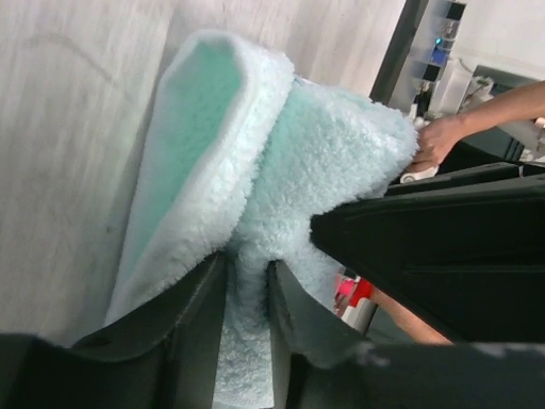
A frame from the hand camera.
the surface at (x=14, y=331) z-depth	2.9 in.
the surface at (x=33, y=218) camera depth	2.7 in.
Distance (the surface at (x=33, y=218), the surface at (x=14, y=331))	0.9 in.
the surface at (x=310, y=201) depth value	5.5 in.
